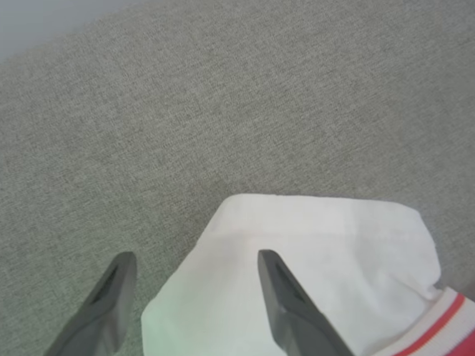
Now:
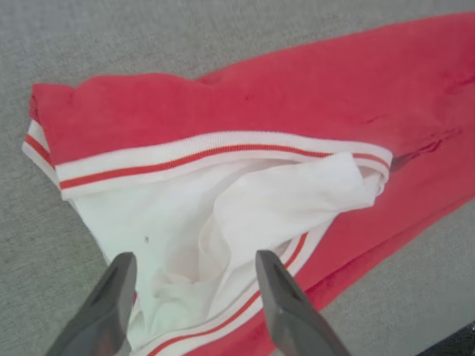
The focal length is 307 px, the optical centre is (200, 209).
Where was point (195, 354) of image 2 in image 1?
out of view
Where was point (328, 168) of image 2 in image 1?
out of view
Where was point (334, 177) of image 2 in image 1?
out of view
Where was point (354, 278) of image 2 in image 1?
out of view
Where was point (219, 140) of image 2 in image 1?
out of view
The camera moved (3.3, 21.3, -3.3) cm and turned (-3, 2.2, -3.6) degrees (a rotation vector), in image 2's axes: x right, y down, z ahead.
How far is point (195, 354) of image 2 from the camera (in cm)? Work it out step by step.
Same point in image 1: out of view, so can't triangulate
Estimated depth: about 17.5 cm
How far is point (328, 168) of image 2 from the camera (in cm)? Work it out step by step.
Same point in image 1: out of view, so can't triangulate
Estimated depth: about 16.6 cm
